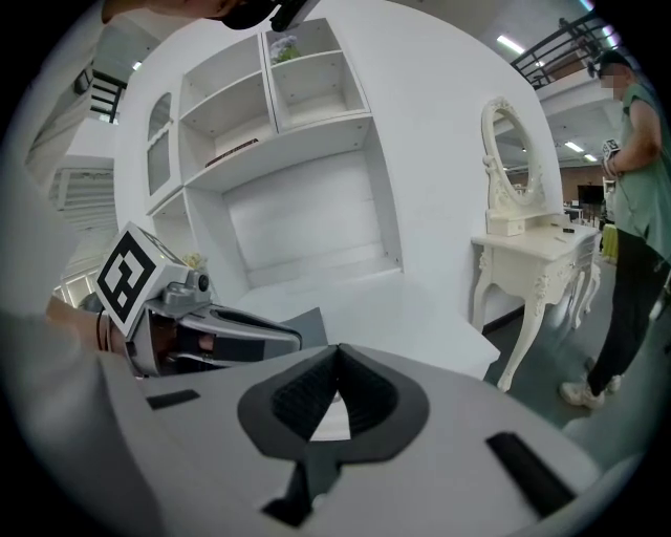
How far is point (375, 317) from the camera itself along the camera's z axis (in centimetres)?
32.7

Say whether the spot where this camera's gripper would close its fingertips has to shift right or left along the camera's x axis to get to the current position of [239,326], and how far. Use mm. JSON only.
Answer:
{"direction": "left", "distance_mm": 77}

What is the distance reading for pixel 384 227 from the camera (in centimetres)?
61.2

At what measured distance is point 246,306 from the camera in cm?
52.9

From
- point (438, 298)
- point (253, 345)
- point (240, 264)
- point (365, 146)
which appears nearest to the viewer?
point (253, 345)

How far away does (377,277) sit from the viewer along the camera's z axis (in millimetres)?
526

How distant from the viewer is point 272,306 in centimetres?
48.7

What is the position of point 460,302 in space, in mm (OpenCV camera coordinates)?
(752, 209, 813)

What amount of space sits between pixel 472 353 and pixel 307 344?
0.893 ft

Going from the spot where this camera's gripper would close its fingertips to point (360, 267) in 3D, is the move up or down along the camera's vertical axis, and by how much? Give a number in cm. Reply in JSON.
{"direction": "up", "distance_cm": 5.5}

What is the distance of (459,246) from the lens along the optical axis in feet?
2.353

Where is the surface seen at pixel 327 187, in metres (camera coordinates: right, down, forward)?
(-0.045, -0.357, 0.647)

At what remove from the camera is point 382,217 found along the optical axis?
0.600 m

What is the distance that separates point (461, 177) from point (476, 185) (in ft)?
0.357

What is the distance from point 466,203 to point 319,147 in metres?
0.756

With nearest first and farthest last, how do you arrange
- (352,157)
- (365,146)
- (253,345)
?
(253,345), (365,146), (352,157)

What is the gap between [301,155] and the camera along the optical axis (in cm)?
54.6

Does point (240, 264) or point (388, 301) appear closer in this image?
point (388, 301)

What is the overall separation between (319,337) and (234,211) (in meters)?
0.737

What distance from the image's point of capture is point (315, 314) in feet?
1.254

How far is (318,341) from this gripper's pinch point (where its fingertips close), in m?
0.195

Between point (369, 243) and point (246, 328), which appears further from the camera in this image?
point (369, 243)

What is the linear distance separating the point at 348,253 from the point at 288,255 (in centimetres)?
28.4

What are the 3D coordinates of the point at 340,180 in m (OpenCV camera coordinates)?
(0.011, -0.383, 0.639)

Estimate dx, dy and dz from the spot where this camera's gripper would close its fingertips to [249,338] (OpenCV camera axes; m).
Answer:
(-0.065, 0.004, 0.006)

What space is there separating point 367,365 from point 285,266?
71.4 centimetres

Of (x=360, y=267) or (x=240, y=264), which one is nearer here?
(x=360, y=267)
